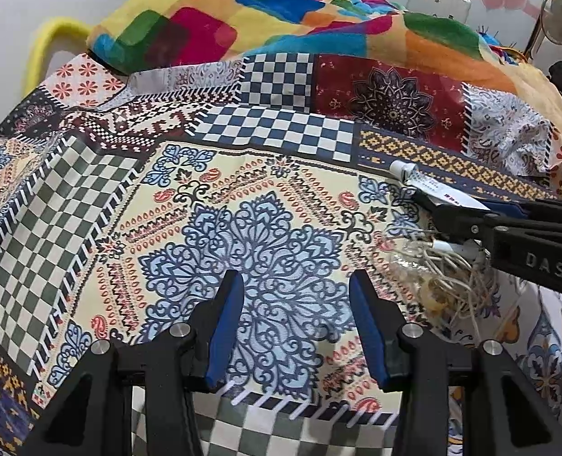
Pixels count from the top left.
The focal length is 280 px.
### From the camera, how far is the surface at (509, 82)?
Around 260 mm.

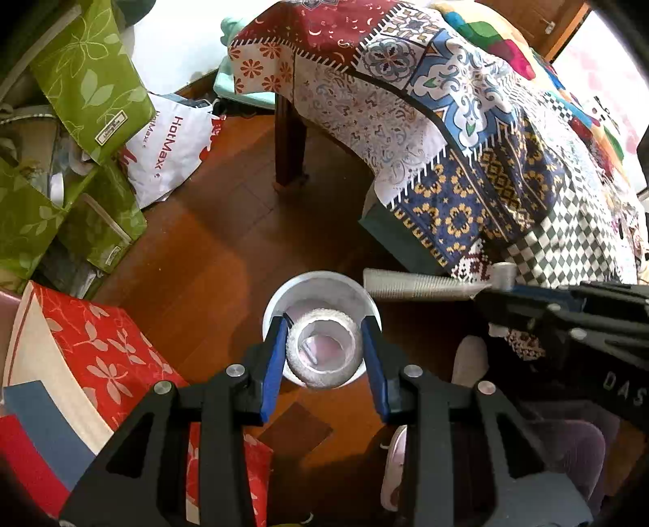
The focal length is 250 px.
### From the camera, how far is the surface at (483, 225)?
Around 269 mm.

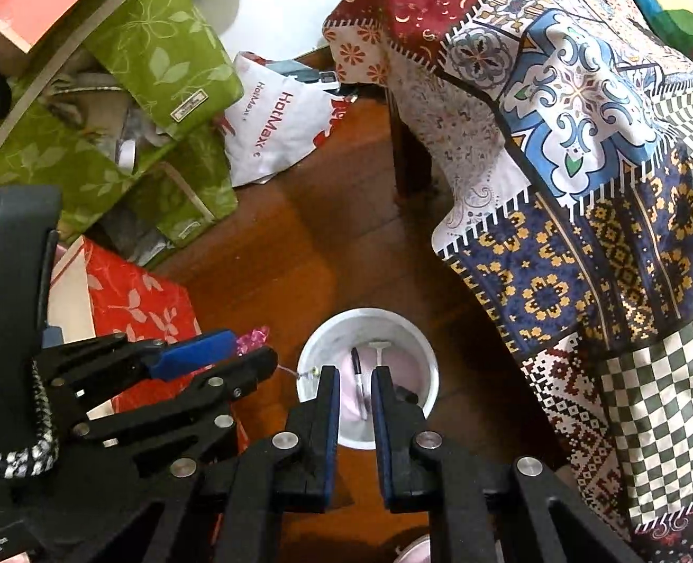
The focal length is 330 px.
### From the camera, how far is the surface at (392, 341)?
Around 525 mm.

